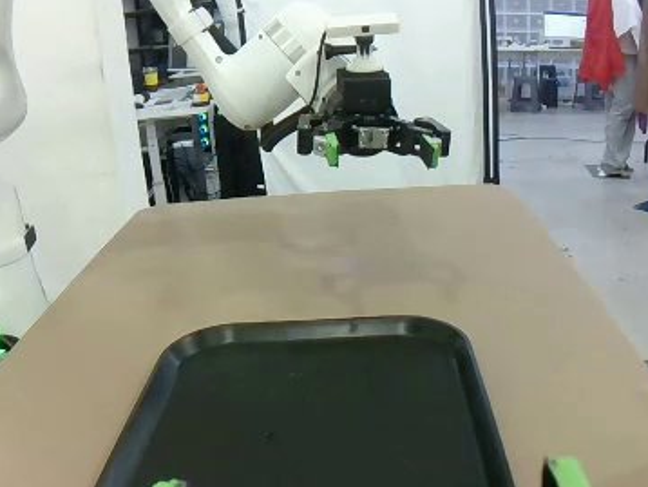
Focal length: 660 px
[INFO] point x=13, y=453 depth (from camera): 44.0 centimetres
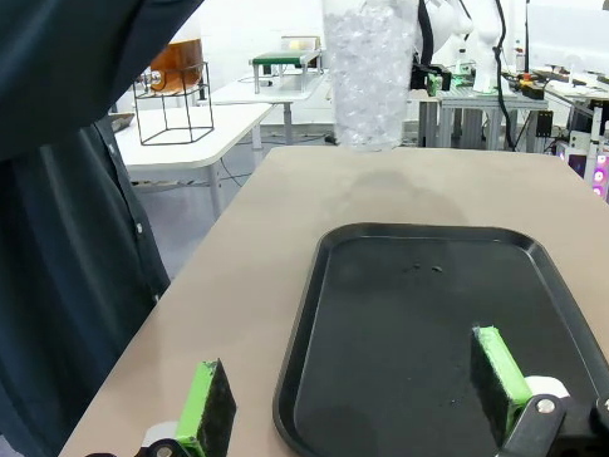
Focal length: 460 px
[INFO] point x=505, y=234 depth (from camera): 52.0 centimetres
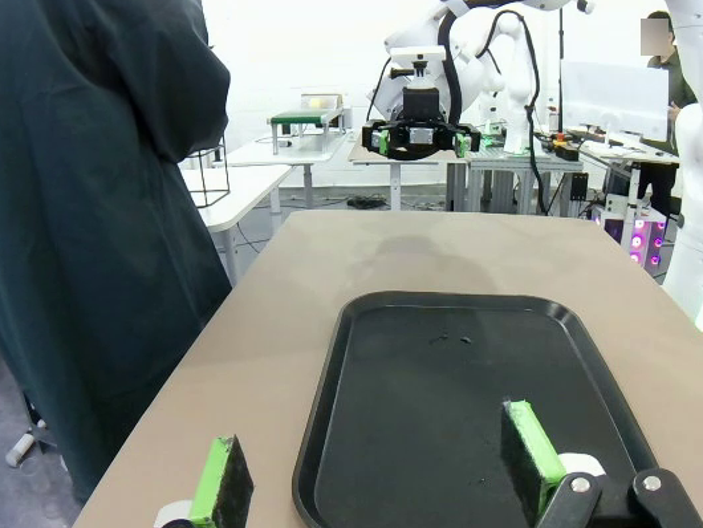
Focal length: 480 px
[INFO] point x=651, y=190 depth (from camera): 251.9 centimetres
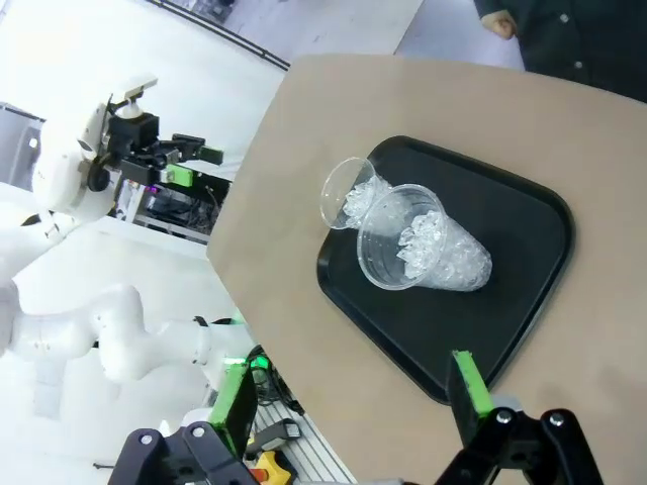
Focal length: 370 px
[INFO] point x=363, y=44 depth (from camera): 222.6 centimetres
